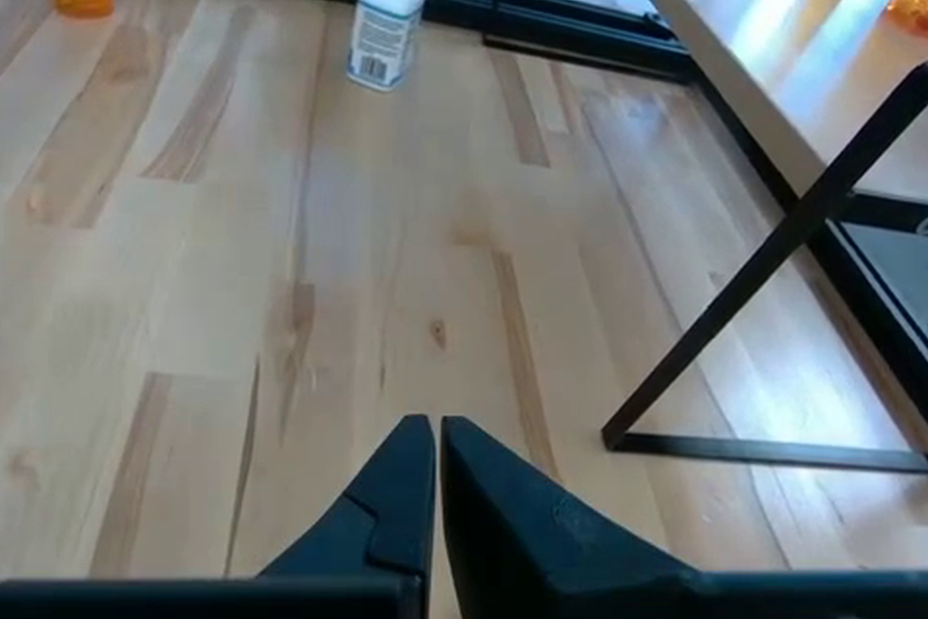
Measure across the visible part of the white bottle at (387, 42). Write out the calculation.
Actual size ≈ 4.2 cm
Opposite edges: (351, 37), (413, 46)
Apparent size = √((413 - 351)² + (46 - 37)²) = 63 px
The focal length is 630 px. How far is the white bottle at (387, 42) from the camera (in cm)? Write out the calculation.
Distance from the camera = focal length · actual size / apparent size = 630 · 4.2 / 63 = 42.0 cm
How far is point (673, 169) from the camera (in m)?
0.465
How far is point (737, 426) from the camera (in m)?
0.310
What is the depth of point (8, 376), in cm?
24.6
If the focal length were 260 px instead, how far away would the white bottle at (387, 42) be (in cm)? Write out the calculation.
Distance from the camera = focal length · actual size / apparent size = 260 · 4.2 / 63 = 17.3 cm
